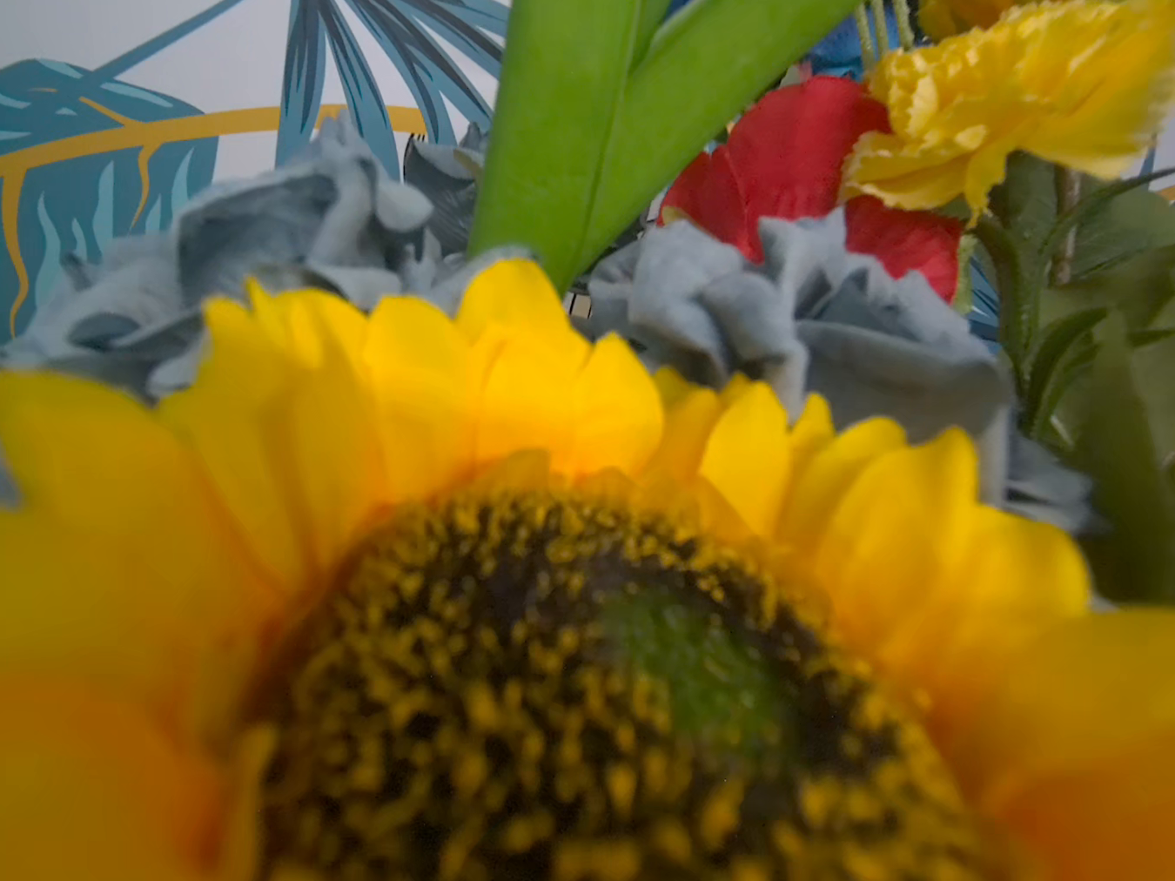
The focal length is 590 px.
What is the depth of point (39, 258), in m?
0.413
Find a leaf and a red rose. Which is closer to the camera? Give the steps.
Leaf: pixel (574, 16), depth ≈ 7.8 cm
Red rose: pixel (777, 168), depth ≈ 15.1 cm
Depths: 7.8 < 15.1
Closer: leaf
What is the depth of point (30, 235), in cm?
40.7
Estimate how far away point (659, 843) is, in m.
0.049
